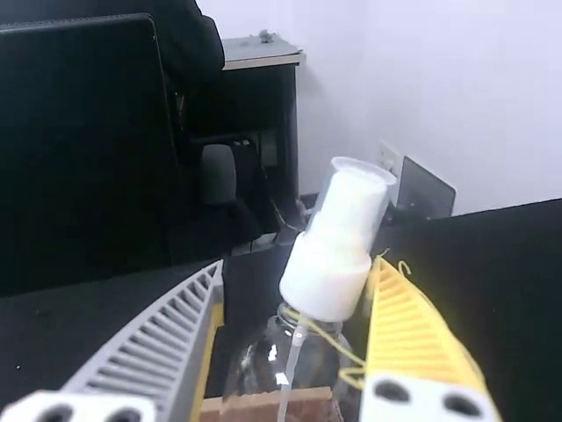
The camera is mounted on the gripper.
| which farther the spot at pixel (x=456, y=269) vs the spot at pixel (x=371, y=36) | the spot at pixel (x=371, y=36) |
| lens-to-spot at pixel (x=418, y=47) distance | 37.9 in |
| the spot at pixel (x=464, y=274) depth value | 12.4 in |
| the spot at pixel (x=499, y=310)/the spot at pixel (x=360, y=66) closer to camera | the spot at pixel (x=499, y=310) |
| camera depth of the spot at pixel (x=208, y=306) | 4.2 in |
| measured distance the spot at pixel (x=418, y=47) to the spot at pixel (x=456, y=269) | 31.5 in |
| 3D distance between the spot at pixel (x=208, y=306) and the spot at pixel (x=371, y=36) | 48.4 in |
